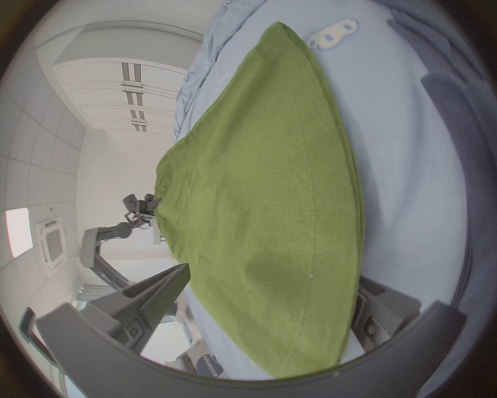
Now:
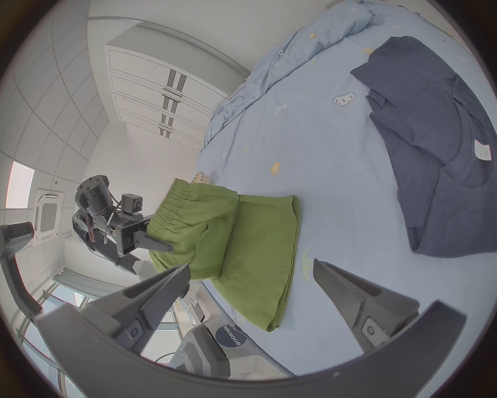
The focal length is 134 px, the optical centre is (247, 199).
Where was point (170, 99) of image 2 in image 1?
[133, 93]
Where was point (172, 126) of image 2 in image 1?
[145, 119]
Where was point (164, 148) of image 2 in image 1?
[145, 143]
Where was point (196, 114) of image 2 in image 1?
[165, 101]
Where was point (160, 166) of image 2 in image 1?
[146, 162]
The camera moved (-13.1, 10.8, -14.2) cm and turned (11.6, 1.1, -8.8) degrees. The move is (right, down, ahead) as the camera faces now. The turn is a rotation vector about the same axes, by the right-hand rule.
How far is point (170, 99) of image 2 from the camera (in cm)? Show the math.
In image 1: (133, 93)
Lens distortion: too large to triangulate
Depth ≈ 124.4 cm
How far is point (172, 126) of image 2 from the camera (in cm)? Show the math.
In image 1: (145, 119)
Lens distortion: too large to triangulate
Depth ≈ 177.7 cm
